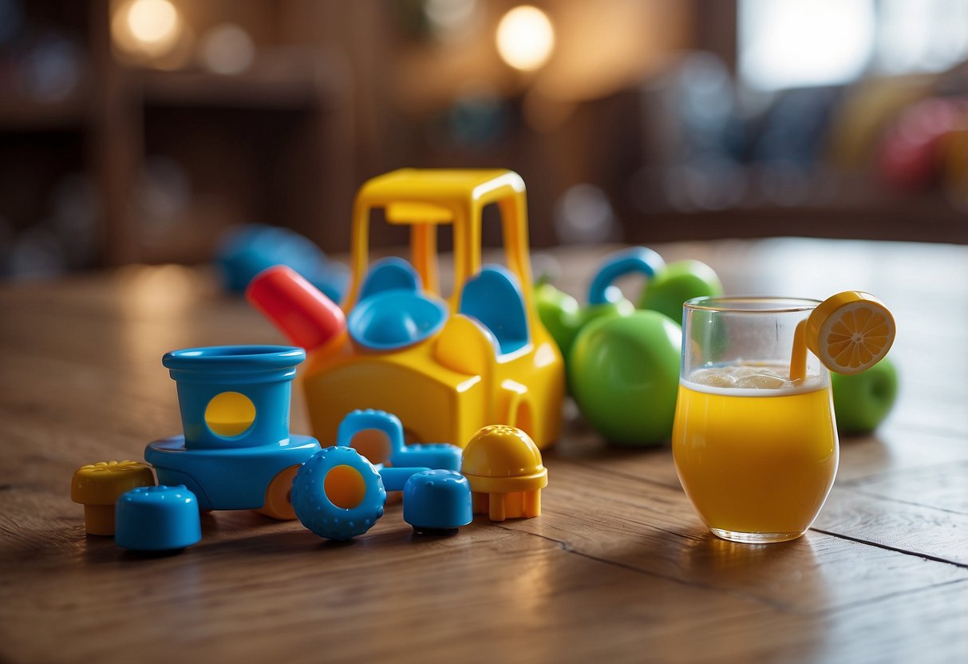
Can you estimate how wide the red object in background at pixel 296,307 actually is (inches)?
1.0 inches wide.
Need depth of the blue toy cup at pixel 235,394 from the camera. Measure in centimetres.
It's roughly 70.2 centimetres from the lens.
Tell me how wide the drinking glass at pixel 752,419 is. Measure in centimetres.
roughly 6.1 centimetres
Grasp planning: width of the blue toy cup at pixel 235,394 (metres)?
Maybe 0.045 metres.
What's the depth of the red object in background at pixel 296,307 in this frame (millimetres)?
Approximately 786 millimetres.
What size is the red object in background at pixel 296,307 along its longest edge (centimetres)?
I'd put the red object in background at pixel 296,307 at 4.6 centimetres.
